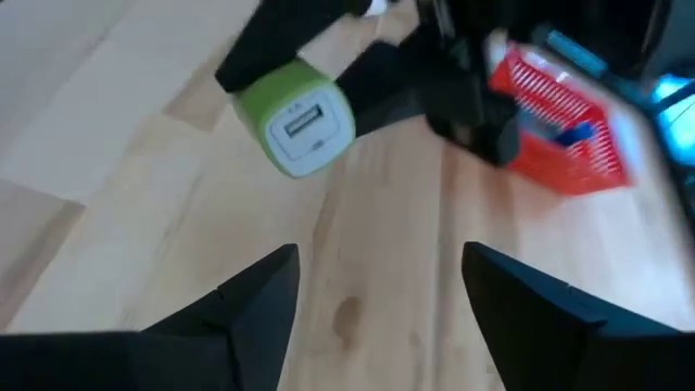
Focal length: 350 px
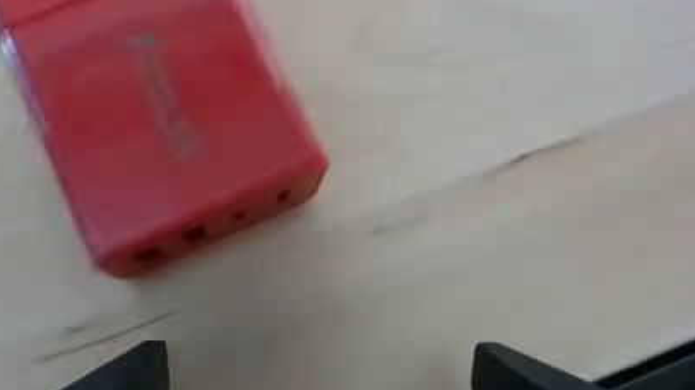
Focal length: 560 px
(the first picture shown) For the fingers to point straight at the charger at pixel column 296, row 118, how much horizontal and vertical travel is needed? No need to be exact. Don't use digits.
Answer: Three centimetres to the left and four centimetres up.
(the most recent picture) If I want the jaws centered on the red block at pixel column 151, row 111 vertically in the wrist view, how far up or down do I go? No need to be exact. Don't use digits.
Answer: Five centimetres up.
